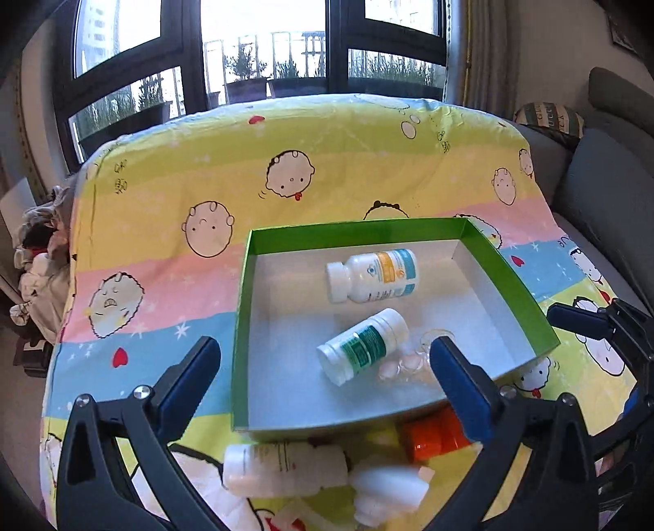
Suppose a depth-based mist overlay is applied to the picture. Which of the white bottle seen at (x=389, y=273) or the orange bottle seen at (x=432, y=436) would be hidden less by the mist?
the orange bottle
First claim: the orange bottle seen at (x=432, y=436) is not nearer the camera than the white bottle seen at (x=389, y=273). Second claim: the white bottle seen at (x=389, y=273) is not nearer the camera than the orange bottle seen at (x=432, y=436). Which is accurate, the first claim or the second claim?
the second claim
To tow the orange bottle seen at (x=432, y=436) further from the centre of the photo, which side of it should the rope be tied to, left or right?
right
